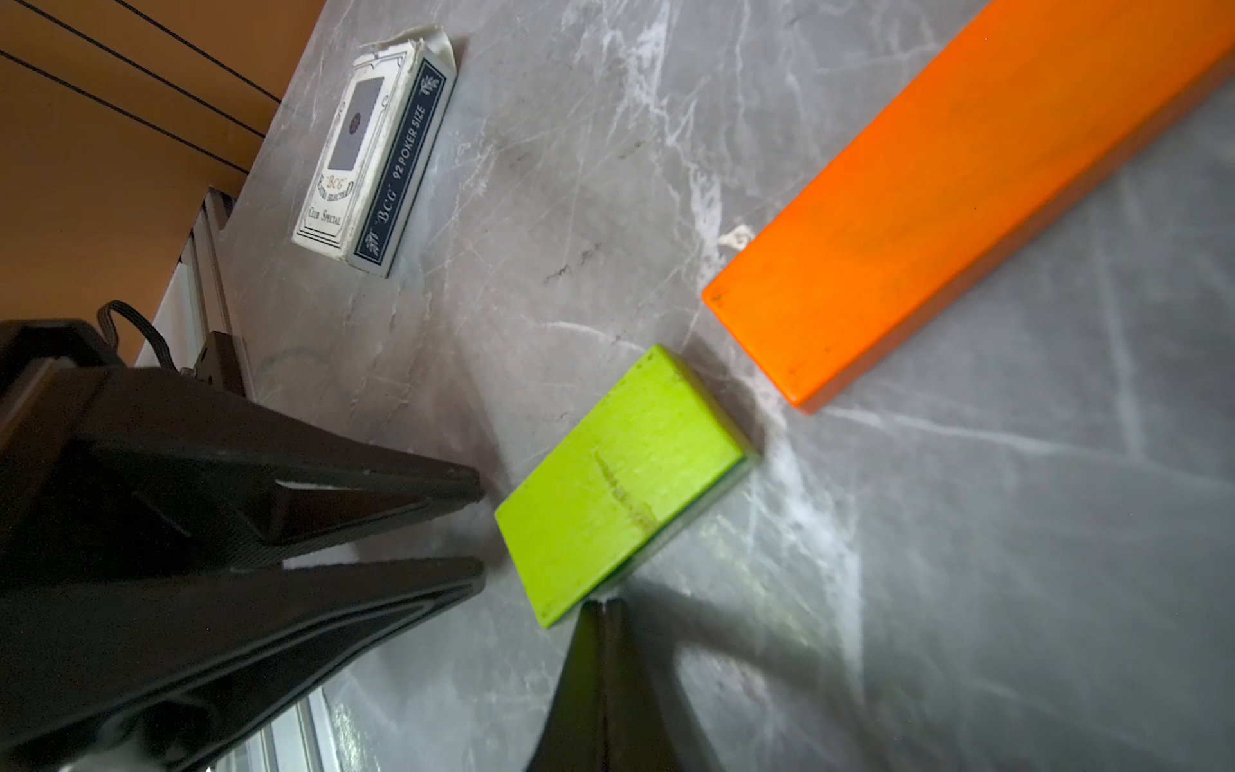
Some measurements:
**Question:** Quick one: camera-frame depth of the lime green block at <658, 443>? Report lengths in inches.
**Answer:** 3.4in

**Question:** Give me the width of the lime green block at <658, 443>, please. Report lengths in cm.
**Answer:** 2.8cm

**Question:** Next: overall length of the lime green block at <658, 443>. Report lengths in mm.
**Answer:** 58mm

